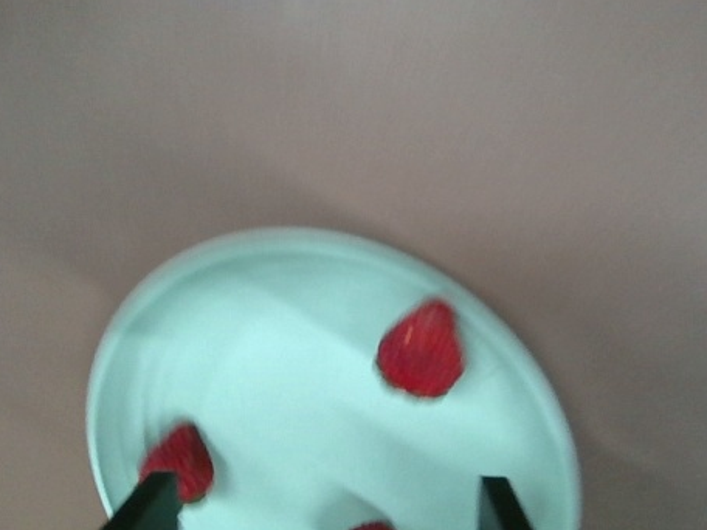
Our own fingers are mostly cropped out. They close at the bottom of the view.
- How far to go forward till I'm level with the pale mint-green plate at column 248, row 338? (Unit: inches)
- 3.5 in.
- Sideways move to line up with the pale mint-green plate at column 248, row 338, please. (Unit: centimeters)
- Around 3.9 cm left.
